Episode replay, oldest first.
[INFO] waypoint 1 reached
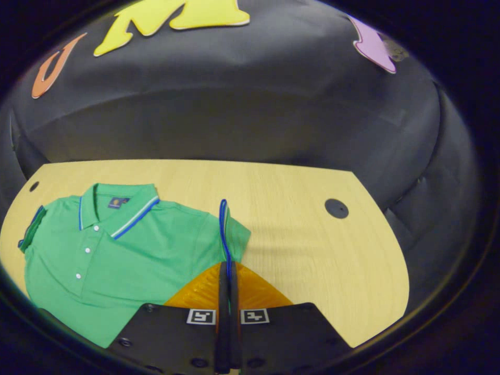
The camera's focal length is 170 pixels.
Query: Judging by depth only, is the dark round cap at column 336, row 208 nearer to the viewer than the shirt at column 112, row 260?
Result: no
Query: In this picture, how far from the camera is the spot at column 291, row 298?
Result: approximately 6.1 inches
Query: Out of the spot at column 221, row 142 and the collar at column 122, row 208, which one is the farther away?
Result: the spot at column 221, row 142
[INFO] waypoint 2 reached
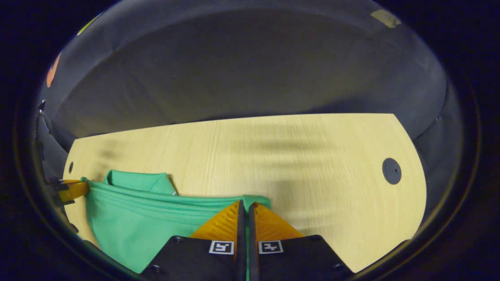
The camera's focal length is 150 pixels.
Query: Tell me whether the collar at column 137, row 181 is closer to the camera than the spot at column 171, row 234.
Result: no
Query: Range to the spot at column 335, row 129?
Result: approximately 8.3 inches
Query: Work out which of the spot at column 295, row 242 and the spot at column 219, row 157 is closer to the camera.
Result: the spot at column 295, row 242
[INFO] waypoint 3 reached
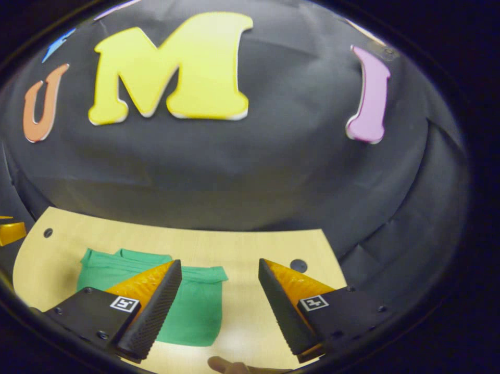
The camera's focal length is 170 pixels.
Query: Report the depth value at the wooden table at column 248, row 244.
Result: approximately 18.1 inches
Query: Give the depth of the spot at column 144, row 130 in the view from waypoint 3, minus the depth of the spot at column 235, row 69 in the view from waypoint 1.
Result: 1.9 inches
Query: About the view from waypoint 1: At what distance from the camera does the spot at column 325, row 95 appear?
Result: approximately 10.5 inches
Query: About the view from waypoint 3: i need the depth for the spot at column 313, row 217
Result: approximately 19.6 inches
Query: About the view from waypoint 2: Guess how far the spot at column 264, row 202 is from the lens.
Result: approximately 5.7 inches
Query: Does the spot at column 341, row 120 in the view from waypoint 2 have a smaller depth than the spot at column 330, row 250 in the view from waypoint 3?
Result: yes
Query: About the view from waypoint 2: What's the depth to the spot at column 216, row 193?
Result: approximately 6.4 inches
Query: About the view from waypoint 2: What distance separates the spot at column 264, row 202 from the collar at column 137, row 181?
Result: approximately 7.6 inches
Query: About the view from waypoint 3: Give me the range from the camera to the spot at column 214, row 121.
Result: approximately 11.4 inches
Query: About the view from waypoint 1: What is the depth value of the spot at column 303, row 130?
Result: approximately 13.0 inches
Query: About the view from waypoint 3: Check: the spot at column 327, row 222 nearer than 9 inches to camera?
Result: no
